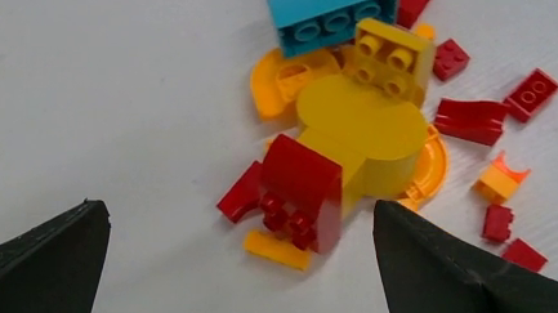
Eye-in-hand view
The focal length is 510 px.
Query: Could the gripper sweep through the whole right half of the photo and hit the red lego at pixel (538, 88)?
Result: yes
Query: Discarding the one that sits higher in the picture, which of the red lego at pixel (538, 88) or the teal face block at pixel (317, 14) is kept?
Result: the red lego
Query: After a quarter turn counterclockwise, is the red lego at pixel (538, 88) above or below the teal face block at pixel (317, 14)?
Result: above
